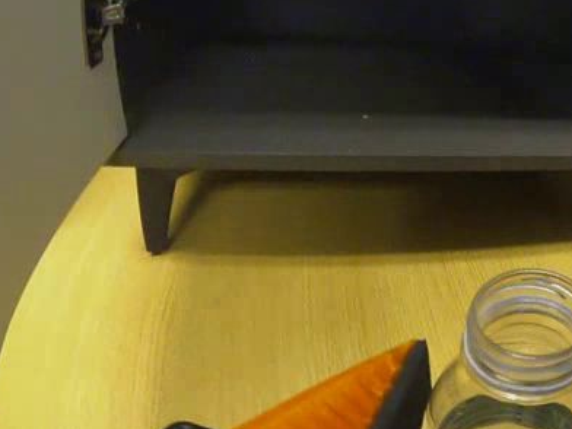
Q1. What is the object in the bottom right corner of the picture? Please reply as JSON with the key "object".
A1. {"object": "clear open-topped jar"}

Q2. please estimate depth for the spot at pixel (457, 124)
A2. 0.321m.

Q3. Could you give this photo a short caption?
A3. Open dark cabinet on a wooden tabletop

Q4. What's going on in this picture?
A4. A dark cabinet with its door open stands on short legs on a light wooden surface, with a clear open jar at the lower right and something orange and black at the bottom edge.

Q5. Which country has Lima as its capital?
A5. Peru

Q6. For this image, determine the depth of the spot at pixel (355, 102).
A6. 0.357m.

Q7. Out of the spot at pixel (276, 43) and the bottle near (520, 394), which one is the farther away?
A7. The spot at pixel (276, 43).

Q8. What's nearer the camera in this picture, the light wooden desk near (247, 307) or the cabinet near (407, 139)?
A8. The cabinet.

